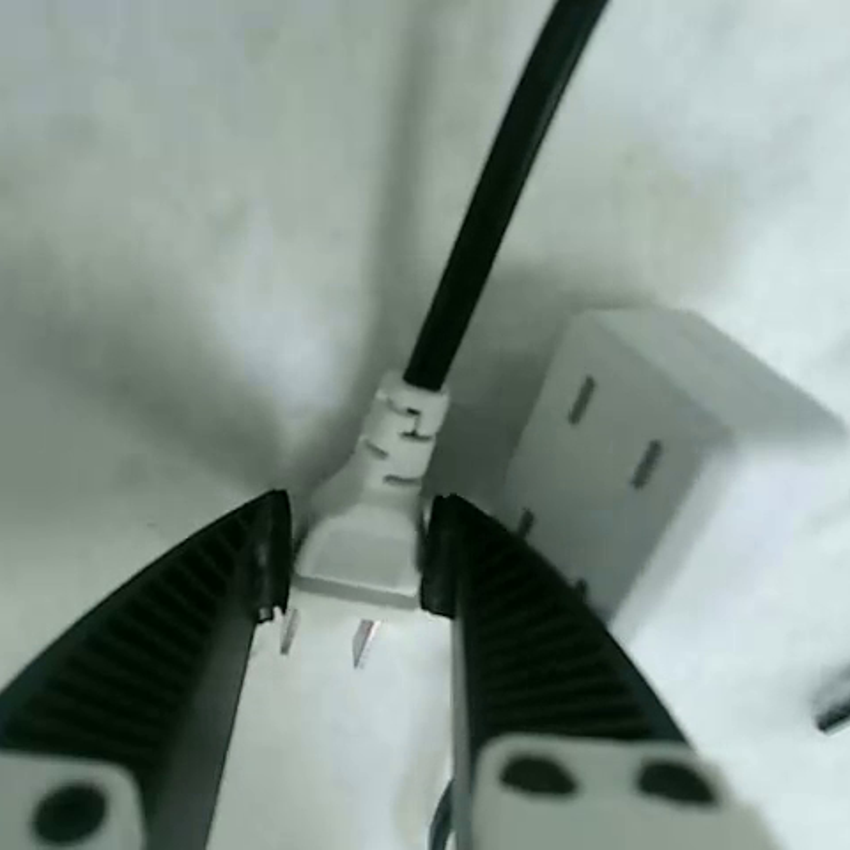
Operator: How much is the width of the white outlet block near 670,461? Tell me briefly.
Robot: Somewhere near 1.3 in.
